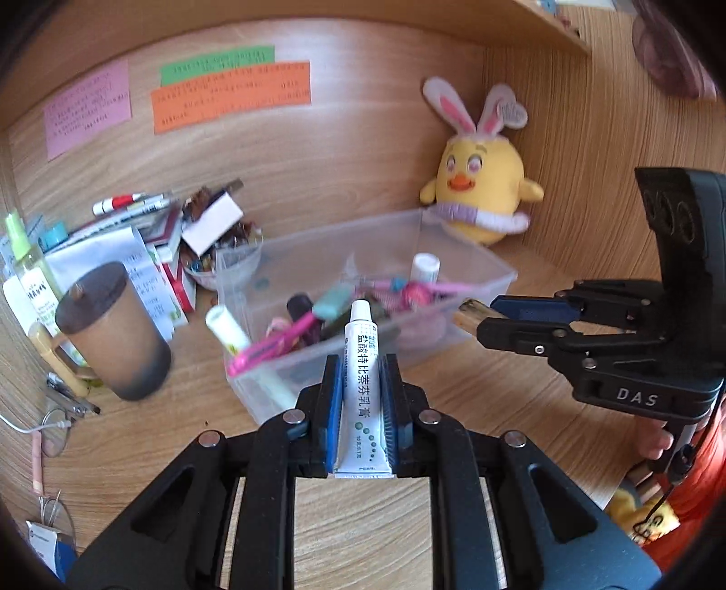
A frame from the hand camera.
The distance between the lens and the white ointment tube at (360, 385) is 0.11 m.
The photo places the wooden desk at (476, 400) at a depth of 0.22 m.
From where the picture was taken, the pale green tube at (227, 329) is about 0.14 m away.
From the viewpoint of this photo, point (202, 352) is 0.26 m away.
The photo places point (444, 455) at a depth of 0.06 m.
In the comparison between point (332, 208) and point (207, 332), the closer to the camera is point (207, 332).
